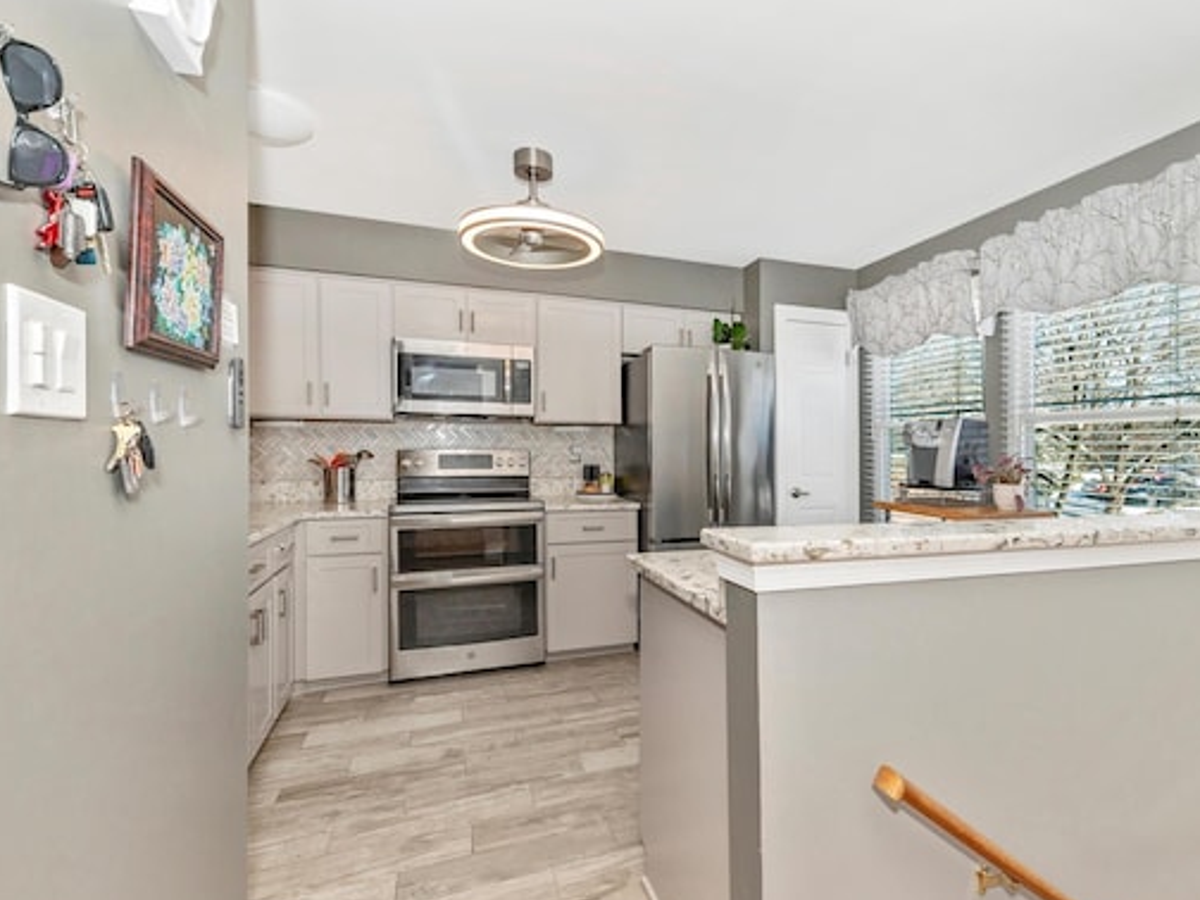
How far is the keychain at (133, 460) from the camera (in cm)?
90.0
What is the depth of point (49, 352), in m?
0.705
